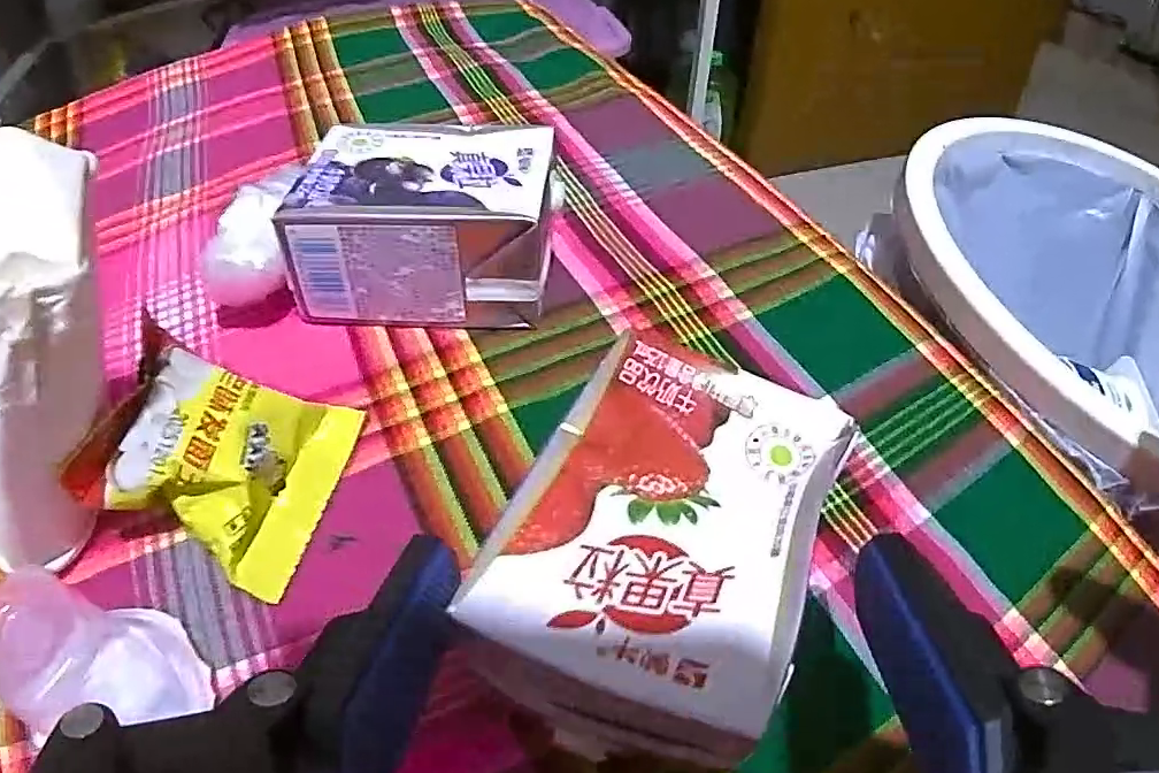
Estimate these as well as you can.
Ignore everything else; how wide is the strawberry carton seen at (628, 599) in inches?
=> 2.0
